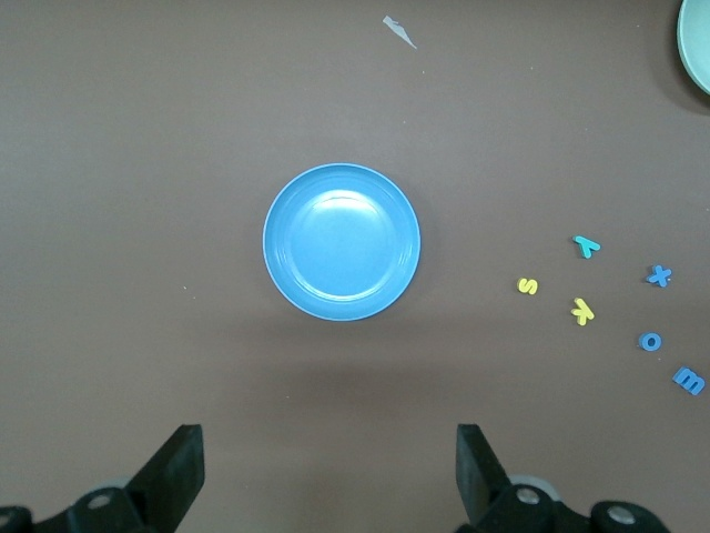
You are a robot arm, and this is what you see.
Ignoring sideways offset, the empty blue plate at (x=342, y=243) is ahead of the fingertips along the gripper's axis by 39.9 cm.
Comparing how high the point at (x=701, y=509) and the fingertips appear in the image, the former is lower.
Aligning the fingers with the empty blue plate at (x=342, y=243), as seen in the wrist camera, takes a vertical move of 6.3 cm up.
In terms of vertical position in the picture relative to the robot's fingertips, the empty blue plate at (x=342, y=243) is further up.
